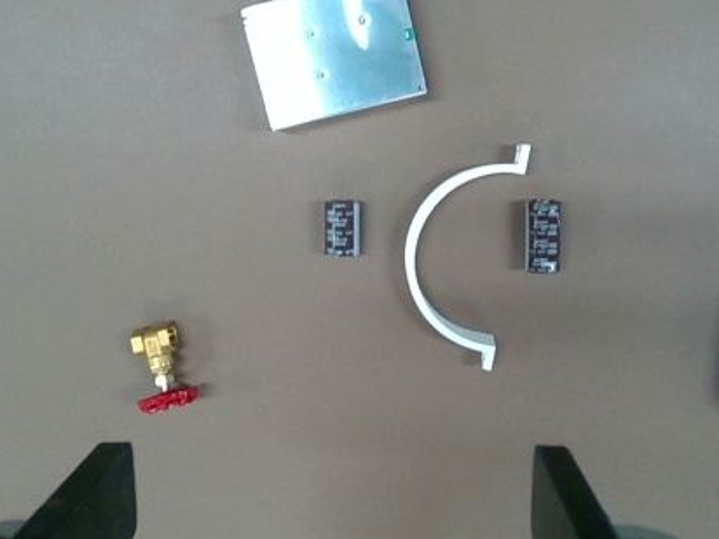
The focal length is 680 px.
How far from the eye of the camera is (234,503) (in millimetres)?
654

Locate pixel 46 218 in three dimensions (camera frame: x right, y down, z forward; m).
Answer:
(-0.275, -0.045, 0.598)

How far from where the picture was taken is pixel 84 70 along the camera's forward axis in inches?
22.49

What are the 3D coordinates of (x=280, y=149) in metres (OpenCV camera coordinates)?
(-0.069, -0.105, 0.585)

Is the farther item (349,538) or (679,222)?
(349,538)

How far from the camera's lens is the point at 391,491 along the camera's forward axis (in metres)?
0.651

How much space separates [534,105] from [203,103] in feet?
0.939

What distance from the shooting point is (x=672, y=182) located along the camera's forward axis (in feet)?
1.930

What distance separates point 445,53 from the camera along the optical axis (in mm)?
567

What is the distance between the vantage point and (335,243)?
0.575 meters

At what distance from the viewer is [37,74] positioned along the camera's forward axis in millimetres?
572

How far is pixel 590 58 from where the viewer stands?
22.30 inches

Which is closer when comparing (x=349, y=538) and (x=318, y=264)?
(x=318, y=264)

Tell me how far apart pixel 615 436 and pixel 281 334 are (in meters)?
0.326

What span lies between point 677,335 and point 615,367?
0.064 meters

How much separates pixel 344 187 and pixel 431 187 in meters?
0.077

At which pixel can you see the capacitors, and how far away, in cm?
(344, 225), 57.1 cm
